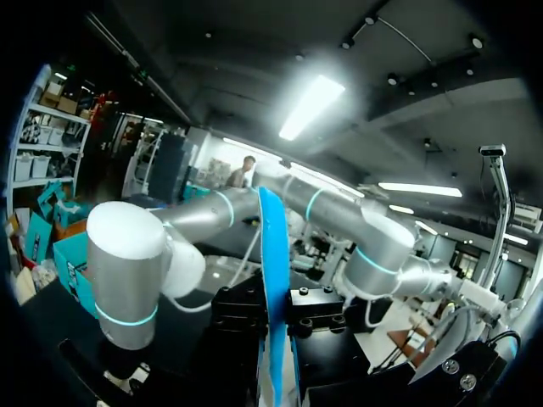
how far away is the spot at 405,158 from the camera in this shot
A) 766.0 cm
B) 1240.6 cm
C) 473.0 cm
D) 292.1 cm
D

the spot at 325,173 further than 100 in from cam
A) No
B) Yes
B

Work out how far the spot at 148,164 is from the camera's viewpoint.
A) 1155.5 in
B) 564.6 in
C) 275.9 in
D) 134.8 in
D

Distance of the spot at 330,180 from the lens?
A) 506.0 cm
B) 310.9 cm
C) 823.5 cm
A

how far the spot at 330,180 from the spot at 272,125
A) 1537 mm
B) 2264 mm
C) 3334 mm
B

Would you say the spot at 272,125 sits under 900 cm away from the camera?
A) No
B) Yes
B

